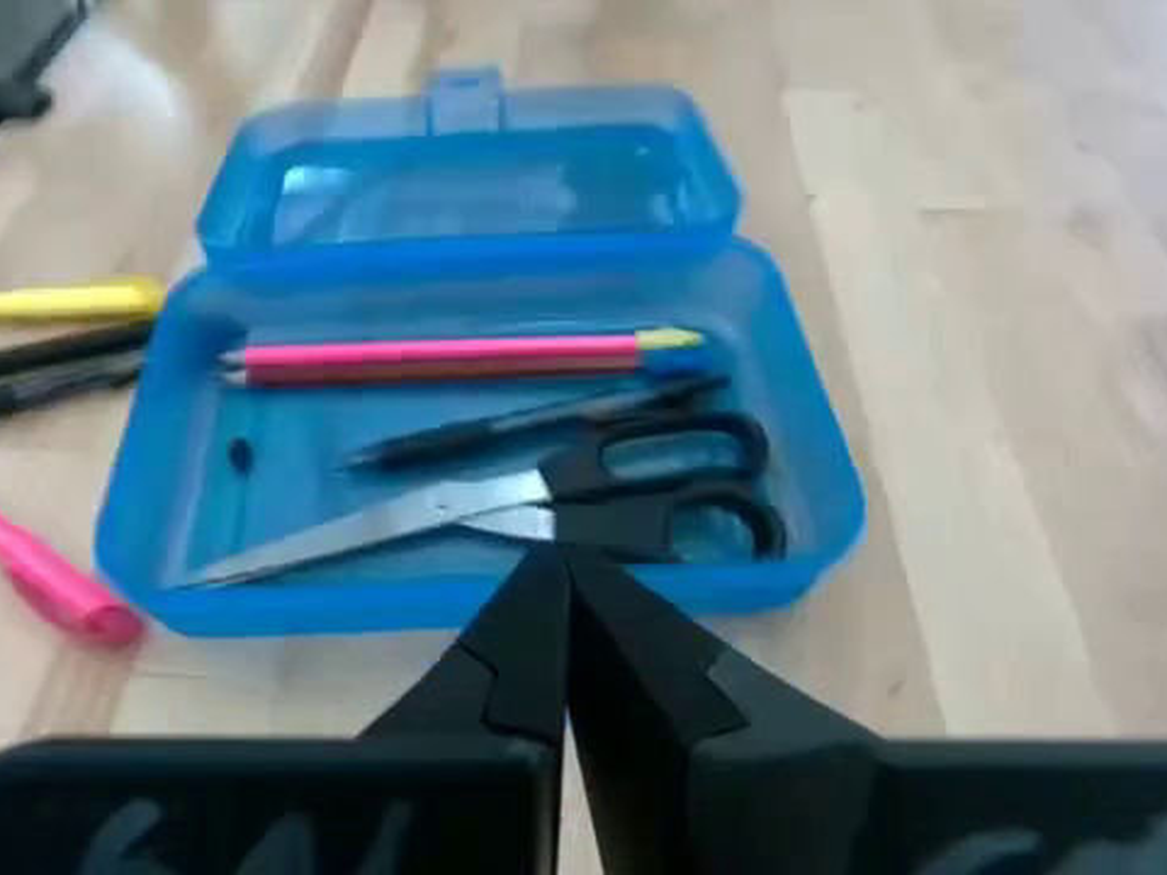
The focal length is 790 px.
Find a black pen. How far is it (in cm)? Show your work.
Position in the image: (443, 441)
Opposite edges: (346, 466), (724, 374)
Apparent size = sqrt((724 - 346)**2 + (466 - 374)**2) = 389 px
Real size ~ 13.4 cm
Distance from the camera = focal length * real size / apparent size = 790 * 13.4 / 389 = 27.2 cm
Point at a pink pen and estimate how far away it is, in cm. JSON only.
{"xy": [66, 594], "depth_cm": 23.3}
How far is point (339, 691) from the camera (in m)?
0.224
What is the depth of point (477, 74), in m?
0.418
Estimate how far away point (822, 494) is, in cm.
23.9
